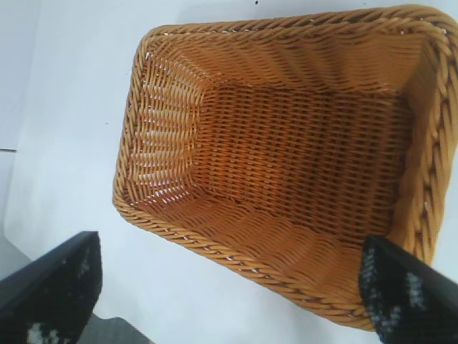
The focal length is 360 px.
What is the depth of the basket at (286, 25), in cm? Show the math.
Actual size ≈ 18.6 cm
Edge pixels: (285, 18), (285, 297)
Apparent size = 297 - 18 = 279 px
Depth = focal length * actual size / apparent size = 360 * 18.6 / 279 = 24.0 cm
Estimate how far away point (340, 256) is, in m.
0.265
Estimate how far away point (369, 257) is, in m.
0.113
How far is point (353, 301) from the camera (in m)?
0.206
